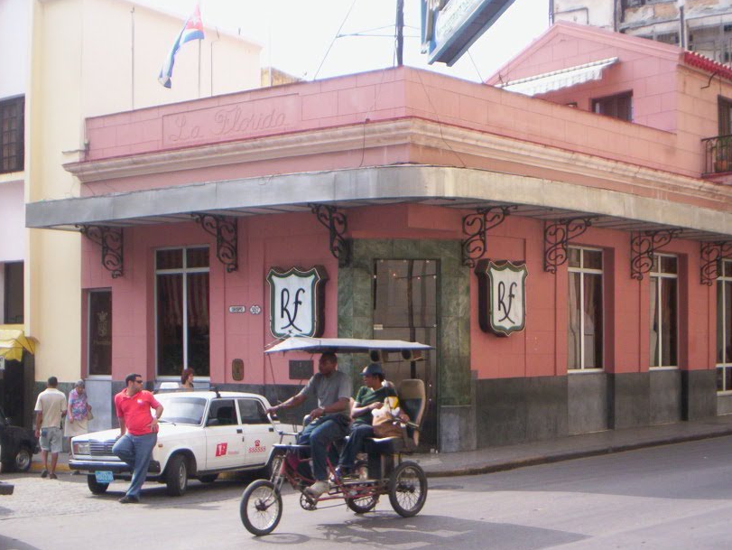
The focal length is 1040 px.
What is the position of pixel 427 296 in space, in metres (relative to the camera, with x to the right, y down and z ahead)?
(1.07, 0.38, 18.10)

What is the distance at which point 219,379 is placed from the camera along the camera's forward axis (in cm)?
1923

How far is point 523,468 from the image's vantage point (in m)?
16.5

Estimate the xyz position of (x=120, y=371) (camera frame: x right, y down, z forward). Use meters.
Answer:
(-4.86, 1.91, 20.59)

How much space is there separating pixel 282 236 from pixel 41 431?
5242mm

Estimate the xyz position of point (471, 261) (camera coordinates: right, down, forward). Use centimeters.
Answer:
(186, -24, 1821)

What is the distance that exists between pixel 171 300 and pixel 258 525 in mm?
10640

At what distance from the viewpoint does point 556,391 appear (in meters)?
20.1

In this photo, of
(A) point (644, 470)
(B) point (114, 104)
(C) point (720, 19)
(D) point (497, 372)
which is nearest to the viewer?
(A) point (644, 470)

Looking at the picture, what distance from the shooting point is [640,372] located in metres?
22.5

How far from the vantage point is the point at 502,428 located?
1876 cm

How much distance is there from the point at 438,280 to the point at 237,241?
12.5 feet

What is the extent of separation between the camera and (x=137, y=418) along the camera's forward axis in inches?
538

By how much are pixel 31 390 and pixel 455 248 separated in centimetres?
1001

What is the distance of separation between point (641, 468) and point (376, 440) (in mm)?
6422

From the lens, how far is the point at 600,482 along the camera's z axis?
14167mm

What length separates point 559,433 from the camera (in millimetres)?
20145

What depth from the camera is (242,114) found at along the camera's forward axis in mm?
18838

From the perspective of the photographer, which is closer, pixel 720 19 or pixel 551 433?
pixel 551 433

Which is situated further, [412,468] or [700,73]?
[700,73]

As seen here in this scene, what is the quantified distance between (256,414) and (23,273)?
977 centimetres

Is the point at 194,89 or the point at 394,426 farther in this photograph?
the point at 194,89

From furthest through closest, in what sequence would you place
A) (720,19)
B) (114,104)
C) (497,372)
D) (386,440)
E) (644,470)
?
(720,19), (114,104), (497,372), (644,470), (386,440)
